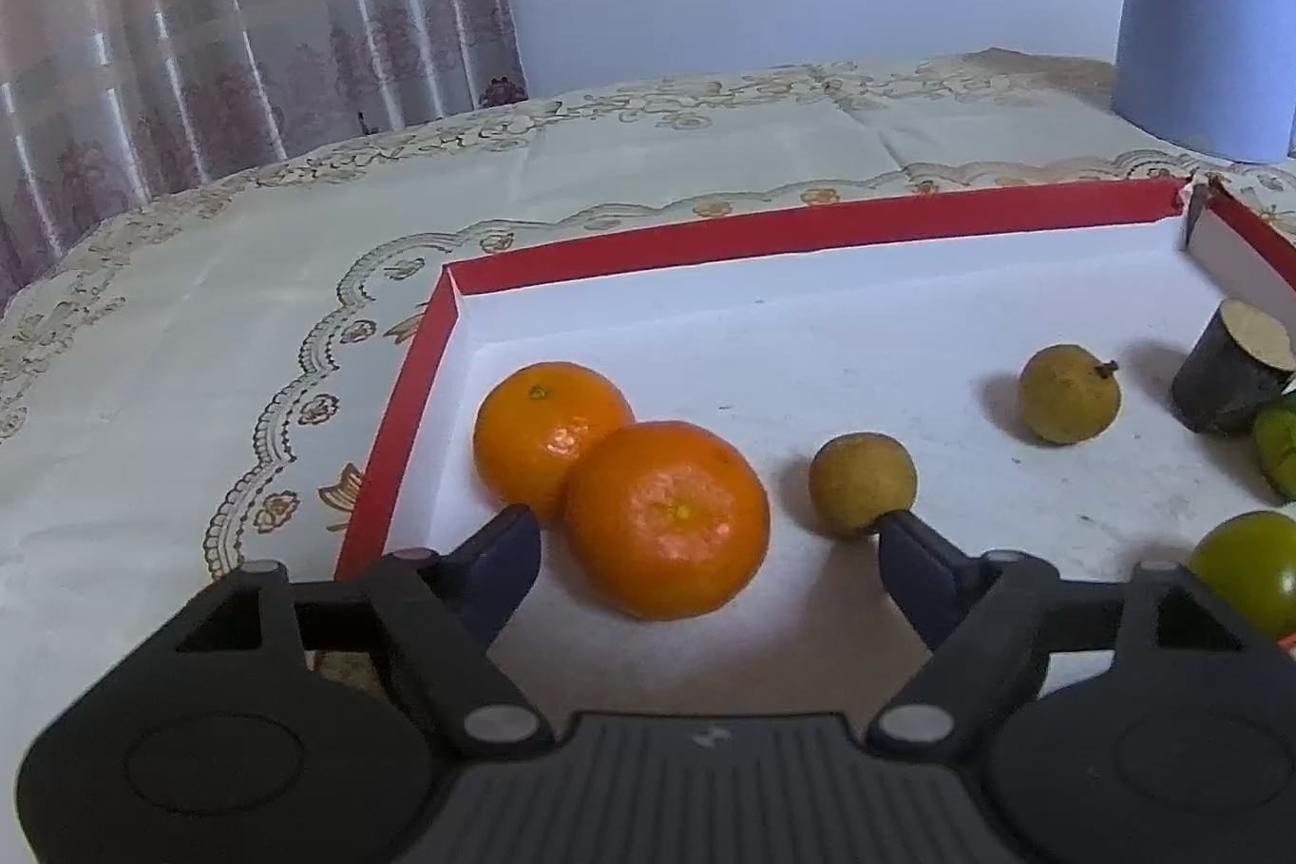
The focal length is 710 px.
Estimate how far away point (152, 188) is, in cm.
61.2
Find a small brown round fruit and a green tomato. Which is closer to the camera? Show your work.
Small brown round fruit: at (861, 486), depth: about 16.0 cm
Green tomato: at (1253, 573), depth: about 11.5 cm
Depths: 11.5 < 16.0
Closer: green tomato
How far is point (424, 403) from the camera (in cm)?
19.8
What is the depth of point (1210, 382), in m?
0.177
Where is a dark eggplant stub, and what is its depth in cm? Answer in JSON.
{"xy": [1234, 367], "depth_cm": 16.9}
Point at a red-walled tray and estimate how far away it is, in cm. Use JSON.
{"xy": [807, 226], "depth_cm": 24.7}
